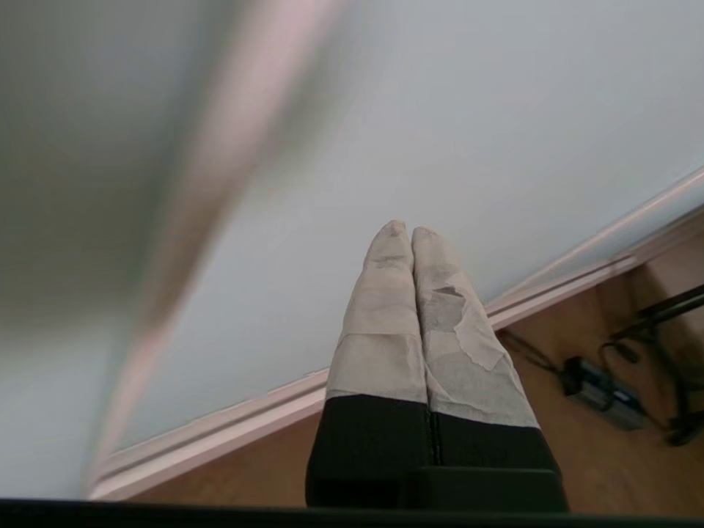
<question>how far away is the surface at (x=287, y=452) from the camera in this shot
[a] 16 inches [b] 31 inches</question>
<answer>b</answer>
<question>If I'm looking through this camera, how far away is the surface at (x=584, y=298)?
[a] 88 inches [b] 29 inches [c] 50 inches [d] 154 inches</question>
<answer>c</answer>
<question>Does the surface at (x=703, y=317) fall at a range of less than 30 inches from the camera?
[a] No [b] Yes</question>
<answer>a</answer>
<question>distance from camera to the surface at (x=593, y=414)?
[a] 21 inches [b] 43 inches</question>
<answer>b</answer>
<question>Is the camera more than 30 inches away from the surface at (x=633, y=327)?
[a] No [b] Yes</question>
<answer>b</answer>
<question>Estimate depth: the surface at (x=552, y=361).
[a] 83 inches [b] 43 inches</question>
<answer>b</answer>
